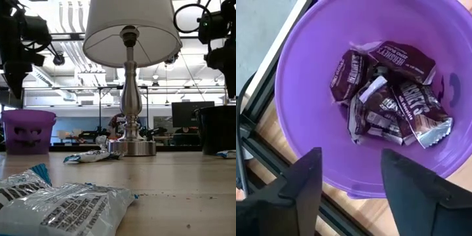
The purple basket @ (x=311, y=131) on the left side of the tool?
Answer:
yes
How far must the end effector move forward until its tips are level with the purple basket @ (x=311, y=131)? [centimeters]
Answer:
about 8.0 centimeters
